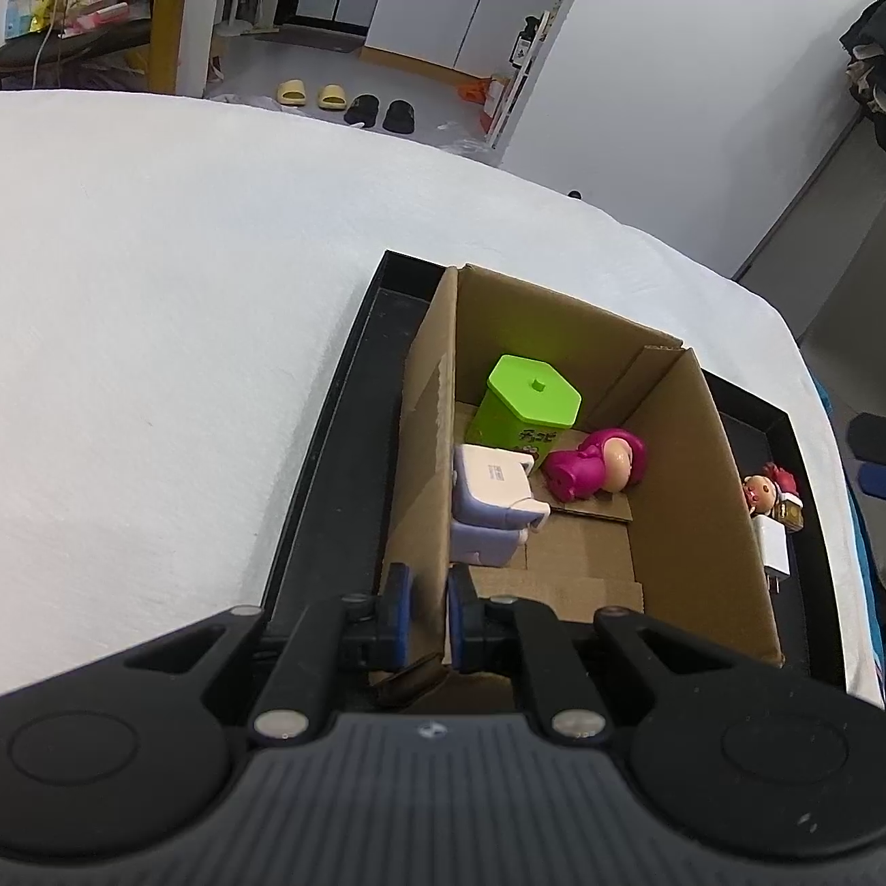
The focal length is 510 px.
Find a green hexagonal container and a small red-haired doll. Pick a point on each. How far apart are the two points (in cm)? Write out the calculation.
Green hexagonal container: pixel (531, 403), depth ~ 26.4 cm
Small red-haired doll: pixel (763, 488), depth ~ 34.4 cm
Difference in the image plane ~ 21.8 cm
Depth difference = 34.4 - 26.4 = 8.0 cm
Total distance = sqrt(difference in the image plane**2 + depth difference**2) = sqrt(21.8**2 + 8.0**2) = 23.2 cm
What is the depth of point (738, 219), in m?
1.269
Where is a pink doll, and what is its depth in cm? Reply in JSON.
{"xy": [593, 464], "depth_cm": 27.7}
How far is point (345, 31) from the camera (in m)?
2.049
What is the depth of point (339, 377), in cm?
28.3
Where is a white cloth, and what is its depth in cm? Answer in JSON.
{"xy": [95, 341], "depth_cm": 27.1}
